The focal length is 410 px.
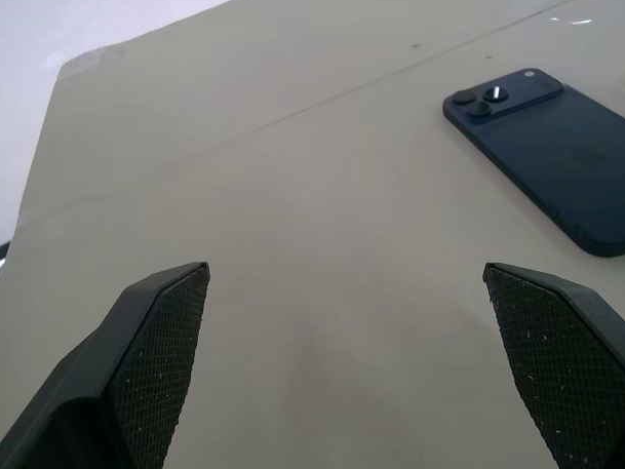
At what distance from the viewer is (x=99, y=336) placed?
6.3 cm

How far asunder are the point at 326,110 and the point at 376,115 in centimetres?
4.4

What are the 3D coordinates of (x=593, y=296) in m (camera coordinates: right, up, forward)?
(0.052, -0.011, 0.074)

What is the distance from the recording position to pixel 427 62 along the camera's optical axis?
13.19 inches

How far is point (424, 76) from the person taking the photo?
1.055 feet

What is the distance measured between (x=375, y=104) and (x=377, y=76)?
43 millimetres

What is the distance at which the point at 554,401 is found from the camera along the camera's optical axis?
0.074 m

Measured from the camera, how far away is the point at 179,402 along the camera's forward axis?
8.0 cm

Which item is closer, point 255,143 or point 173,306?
point 173,306

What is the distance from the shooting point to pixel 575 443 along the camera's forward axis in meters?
0.068

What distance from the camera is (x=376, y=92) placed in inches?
12.75

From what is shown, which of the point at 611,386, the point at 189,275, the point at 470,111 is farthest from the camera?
the point at 470,111

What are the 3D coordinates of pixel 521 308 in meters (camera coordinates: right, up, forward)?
(0.045, -0.016, 0.085)

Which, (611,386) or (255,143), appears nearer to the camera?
(611,386)

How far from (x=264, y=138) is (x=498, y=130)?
0.552 ft

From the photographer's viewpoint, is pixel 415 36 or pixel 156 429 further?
pixel 415 36

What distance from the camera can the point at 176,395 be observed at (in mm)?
78

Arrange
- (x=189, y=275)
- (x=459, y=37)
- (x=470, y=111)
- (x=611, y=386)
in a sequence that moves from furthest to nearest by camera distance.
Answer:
(x=459, y=37)
(x=470, y=111)
(x=189, y=275)
(x=611, y=386)

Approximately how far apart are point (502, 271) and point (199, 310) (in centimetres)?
7.3

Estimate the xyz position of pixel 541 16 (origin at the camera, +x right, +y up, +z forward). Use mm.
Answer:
(192, 183, 339)

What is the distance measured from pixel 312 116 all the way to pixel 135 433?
0.291m

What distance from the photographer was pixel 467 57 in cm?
32.3

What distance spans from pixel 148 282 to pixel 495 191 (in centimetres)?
19.6
